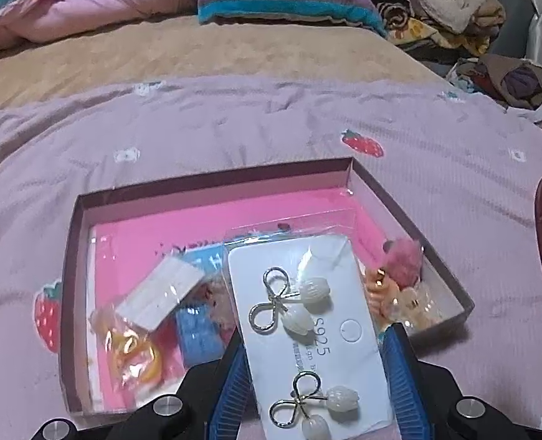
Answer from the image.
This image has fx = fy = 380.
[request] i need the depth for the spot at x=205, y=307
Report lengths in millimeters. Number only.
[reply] 272
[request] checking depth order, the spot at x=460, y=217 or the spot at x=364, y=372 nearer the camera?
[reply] spot at x=364, y=372
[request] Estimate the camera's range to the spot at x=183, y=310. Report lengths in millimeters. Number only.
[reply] 268
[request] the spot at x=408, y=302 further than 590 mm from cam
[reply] No
